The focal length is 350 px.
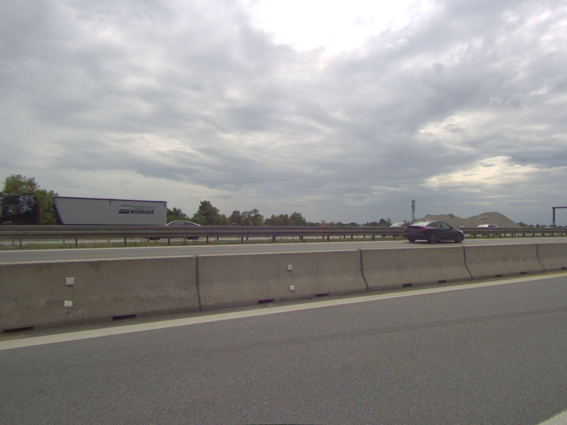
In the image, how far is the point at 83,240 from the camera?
18.1 m

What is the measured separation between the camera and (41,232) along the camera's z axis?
48.0ft

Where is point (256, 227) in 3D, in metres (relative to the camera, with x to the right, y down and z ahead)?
(-1.79, 0.95, 23.16)

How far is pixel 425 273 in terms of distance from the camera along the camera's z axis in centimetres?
820

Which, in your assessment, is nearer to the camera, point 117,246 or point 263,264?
point 263,264

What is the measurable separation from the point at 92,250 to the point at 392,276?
11.1 m

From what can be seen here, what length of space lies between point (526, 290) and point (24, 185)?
234ft

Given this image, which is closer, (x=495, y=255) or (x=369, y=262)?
(x=369, y=262)

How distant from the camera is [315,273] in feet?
22.1

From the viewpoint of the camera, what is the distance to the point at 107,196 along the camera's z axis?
3223cm

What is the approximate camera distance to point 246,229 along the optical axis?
1935 cm

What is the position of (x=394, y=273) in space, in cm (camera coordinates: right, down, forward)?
(247, 132, 777)

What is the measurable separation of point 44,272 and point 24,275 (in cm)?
21

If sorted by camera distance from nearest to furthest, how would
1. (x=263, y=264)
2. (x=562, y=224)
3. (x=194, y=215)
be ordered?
(x=263, y=264) → (x=562, y=224) → (x=194, y=215)

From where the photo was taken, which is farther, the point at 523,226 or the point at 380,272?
the point at 523,226

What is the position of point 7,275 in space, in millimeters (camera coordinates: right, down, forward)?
(-3526, 771, 4430)

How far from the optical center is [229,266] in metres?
5.96

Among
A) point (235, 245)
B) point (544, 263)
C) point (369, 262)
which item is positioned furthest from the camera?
point (235, 245)

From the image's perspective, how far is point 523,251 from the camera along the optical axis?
10555 millimetres

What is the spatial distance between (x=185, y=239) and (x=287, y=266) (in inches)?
501

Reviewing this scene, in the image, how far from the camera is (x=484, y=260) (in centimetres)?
959

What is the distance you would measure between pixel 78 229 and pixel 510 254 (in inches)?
647

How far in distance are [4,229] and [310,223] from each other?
16.9 m
